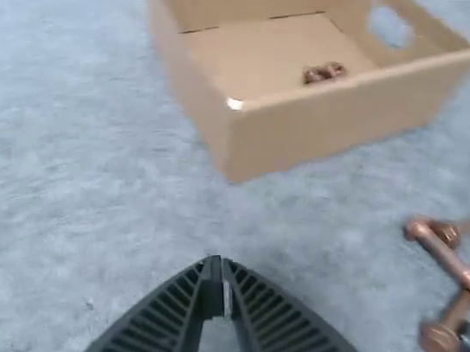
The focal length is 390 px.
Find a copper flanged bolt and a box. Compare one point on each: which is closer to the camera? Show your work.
Copper flanged bolt: pixel (449, 232), depth ≈ 24.2 cm
Box: pixel (235, 50), depth ≈ 35.4 cm
Compare the depths: 24.2 < 35.4
Answer: copper flanged bolt
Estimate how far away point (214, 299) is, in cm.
11.5
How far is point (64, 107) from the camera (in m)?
0.290
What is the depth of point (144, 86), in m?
0.315
